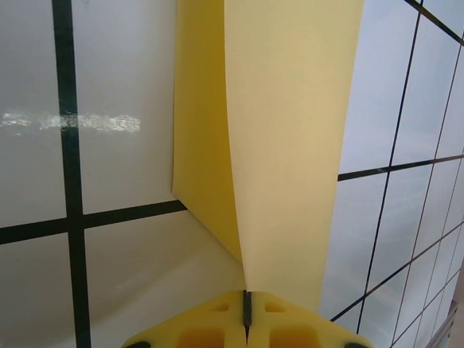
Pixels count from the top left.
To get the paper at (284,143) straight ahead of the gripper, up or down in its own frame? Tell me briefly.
It's up in the gripper's frame.

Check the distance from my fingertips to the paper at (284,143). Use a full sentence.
Measured from the fingertips, the paper at (284,143) is 6.8 centimeters away.

